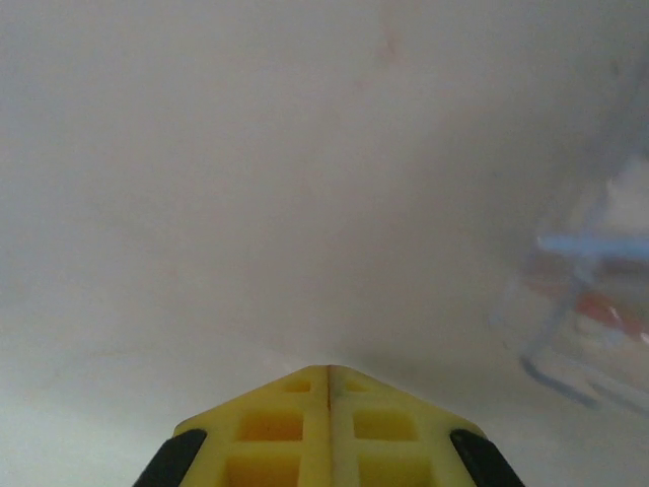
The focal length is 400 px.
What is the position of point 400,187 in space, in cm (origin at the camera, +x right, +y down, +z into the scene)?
(1.8, -1.3, 9.2)

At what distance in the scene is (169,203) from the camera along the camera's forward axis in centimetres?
11.4

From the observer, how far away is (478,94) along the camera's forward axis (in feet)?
0.273

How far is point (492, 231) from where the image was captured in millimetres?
87

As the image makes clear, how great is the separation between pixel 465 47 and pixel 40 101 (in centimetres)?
12.6

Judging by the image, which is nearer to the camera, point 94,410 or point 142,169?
point 142,169

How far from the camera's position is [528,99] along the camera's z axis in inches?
3.17

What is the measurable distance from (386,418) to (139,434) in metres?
0.104

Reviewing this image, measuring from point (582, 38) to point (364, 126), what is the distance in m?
0.045

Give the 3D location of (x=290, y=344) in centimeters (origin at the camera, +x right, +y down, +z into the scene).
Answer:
(-0.9, 2.8, 11.0)

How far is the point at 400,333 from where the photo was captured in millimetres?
99

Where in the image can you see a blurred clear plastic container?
(584, 325)

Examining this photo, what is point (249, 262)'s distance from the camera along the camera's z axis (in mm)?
109

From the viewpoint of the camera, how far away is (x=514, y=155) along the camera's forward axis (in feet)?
0.273

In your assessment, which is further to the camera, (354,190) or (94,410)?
(94,410)

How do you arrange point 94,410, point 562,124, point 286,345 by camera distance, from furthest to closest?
point 94,410 → point 286,345 → point 562,124

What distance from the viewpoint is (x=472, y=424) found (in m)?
0.066

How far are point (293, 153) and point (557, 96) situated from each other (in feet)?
0.191
